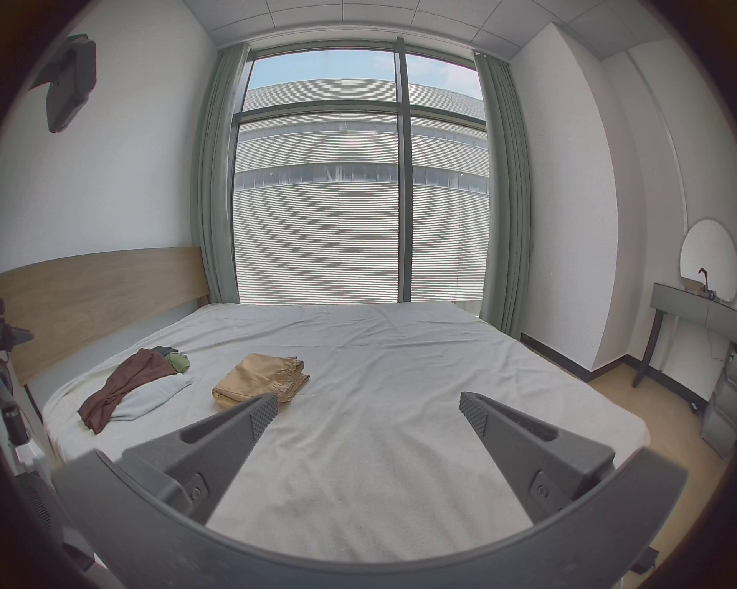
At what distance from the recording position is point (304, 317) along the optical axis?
45.95 inches

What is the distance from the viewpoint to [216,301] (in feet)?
4.527

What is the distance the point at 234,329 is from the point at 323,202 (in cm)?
109.1

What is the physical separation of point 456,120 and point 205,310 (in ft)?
8.565

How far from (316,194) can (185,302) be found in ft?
4.143

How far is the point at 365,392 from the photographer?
0.536 metres

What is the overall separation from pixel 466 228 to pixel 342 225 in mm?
1006

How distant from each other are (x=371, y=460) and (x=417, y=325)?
2.546 ft

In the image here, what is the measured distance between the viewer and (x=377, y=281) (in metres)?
1.606

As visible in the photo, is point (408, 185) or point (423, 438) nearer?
point (423, 438)

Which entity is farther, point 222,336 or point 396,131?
point 396,131

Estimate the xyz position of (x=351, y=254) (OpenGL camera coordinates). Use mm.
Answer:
(-127, 319, -1538)

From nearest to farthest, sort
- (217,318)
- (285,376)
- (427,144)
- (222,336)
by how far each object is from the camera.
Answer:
1. (285,376)
2. (222,336)
3. (217,318)
4. (427,144)

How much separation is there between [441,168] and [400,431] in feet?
5.730

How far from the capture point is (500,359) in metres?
0.668

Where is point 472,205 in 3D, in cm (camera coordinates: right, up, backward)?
(86.8, 73.8, -145.0)

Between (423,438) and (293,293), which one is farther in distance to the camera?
(293,293)

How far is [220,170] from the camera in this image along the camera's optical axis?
44.57 inches

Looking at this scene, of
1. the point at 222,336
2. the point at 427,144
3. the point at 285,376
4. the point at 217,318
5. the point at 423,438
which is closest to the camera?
the point at 423,438

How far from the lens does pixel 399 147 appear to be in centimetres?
136.4

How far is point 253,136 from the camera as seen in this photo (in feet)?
4.147

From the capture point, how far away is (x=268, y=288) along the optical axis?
149.9 centimetres

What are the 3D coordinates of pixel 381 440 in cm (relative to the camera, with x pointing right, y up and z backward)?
(3.0, -31.3, -37.0)
